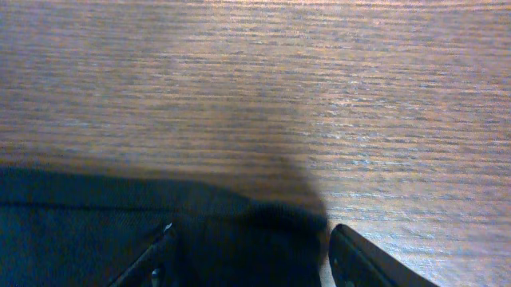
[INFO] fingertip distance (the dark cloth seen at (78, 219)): 7.0 centimetres
